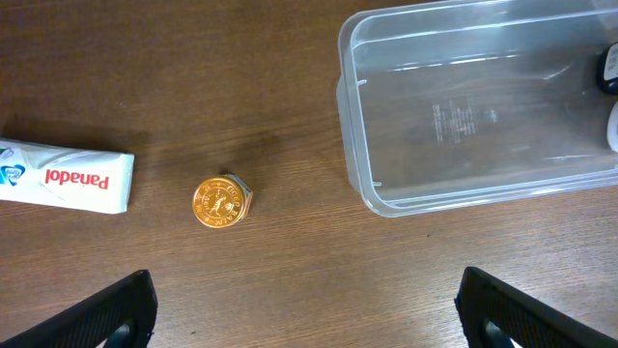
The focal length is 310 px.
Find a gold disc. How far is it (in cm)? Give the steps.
Position in the image: (222, 202)
Edge pixels: (222, 175), (222, 227)
Apparent size = 227 - 175 = 52 px
Real size ~ 3.9 cm
Depth = focal length * real size / apparent size = 310 * 3.9 / 52 = 23.2 cm
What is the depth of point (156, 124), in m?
0.288
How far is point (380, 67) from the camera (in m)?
0.295
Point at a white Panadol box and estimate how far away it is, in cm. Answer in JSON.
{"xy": [63, 176], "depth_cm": 25.2}
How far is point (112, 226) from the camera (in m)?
0.283
